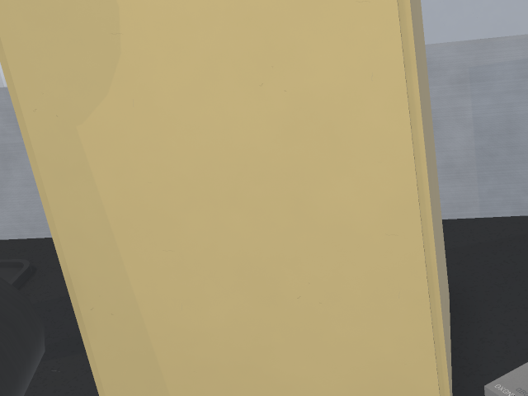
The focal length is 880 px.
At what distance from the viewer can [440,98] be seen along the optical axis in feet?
4.027

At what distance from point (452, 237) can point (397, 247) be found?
0.342 meters

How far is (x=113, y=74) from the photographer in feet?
1.876

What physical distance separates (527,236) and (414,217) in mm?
355

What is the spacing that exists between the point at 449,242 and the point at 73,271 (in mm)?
422

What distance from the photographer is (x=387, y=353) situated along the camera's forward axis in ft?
2.058

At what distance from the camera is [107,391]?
2.252 feet

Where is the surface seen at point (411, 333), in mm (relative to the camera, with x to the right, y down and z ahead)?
(103, 95, 617)

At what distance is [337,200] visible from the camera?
583mm

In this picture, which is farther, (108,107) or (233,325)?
(233,325)

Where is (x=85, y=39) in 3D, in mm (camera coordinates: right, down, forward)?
(-114, -102, 565)

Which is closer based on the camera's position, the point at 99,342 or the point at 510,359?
the point at 99,342

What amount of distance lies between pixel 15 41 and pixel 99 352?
243 millimetres

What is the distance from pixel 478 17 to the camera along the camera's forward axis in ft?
10.719

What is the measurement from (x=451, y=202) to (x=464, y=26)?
84.60 inches

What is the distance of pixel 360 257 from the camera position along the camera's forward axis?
0.598 metres

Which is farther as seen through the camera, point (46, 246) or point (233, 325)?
point (46, 246)

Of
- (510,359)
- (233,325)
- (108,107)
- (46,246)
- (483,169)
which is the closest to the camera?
(108,107)

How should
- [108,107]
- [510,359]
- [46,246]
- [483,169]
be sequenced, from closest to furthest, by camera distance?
[108,107]
[510,359]
[46,246]
[483,169]

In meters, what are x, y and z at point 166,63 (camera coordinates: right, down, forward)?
(-0.062, -0.085, 0.562)

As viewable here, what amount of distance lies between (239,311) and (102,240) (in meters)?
0.110

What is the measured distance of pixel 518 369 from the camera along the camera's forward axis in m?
0.578

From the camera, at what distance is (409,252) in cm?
59.0
